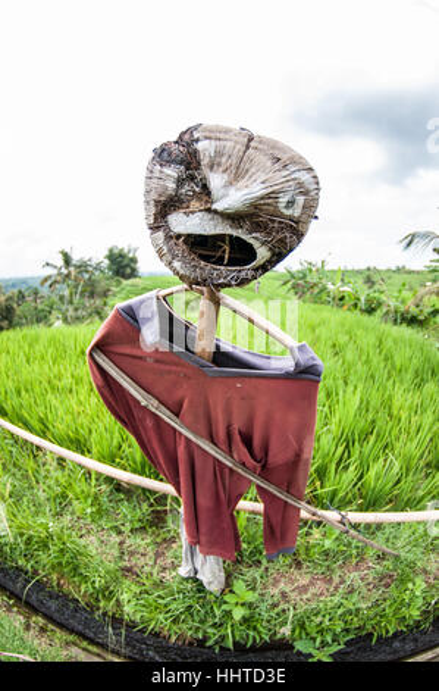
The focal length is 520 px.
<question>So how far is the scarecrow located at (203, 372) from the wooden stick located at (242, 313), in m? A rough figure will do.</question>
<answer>0.13 meters or so.</answer>
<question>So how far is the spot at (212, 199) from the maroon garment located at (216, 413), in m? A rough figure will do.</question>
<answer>0.39 meters or so.</answer>
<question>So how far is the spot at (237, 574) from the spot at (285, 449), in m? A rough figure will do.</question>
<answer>0.45 meters or so.</answer>
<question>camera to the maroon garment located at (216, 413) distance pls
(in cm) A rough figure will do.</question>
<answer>I'd estimate 95 centimeters.</answer>
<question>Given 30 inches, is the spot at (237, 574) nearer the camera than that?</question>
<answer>no</answer>
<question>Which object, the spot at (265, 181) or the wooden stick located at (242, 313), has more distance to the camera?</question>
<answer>It's the wooden stick located at (242, 313).</answer>
